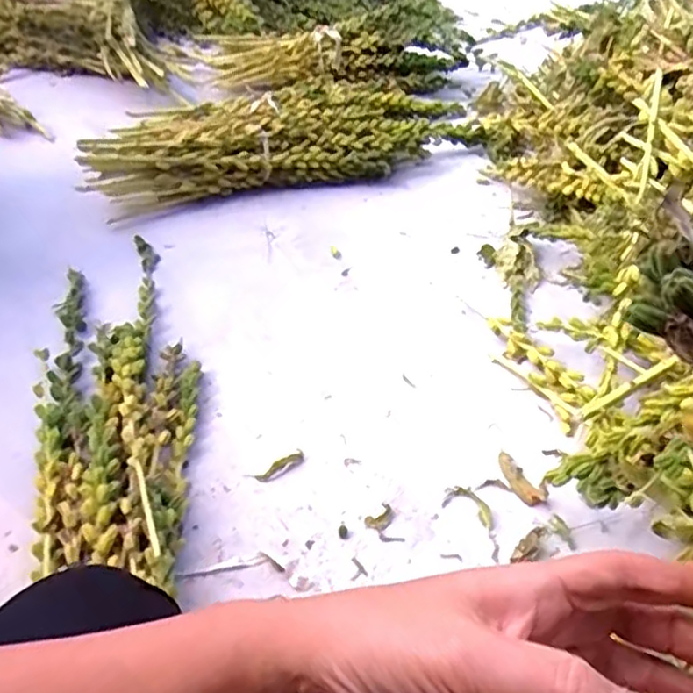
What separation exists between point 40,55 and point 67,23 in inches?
5.86

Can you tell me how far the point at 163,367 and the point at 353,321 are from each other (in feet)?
1.142

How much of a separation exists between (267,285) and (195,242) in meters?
0.198

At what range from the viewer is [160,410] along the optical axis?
3.265 feet

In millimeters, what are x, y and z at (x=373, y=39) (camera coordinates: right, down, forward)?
(72, -829, 1819)

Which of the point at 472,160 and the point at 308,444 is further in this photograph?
the point at 472,160

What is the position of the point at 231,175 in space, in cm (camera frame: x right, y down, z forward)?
(-24.7, -36.5, 144.4)

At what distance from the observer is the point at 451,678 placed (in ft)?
0.704

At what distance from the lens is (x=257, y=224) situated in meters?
1.409

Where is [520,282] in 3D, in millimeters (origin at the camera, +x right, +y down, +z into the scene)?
(329, -120, 1273)

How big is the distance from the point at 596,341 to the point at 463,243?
403mm

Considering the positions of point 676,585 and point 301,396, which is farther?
point 301,396

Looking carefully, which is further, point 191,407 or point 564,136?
point 564,136

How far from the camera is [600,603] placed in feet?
0.834

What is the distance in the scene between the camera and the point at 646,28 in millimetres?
1381

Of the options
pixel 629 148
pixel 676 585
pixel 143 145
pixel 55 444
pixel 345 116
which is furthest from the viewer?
pixel 345 116

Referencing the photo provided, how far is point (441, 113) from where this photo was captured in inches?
71.18

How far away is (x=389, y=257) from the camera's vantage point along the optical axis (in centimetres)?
133.9

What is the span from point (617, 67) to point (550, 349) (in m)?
0.649

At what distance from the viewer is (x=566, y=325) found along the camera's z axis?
1.100 m

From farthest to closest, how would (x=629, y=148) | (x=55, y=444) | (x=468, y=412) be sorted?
(x=629, y=148)
(x=468, y=412)
(x=55, y=444)

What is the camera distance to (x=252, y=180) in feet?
4.846

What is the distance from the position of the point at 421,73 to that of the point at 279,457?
1.314 meters
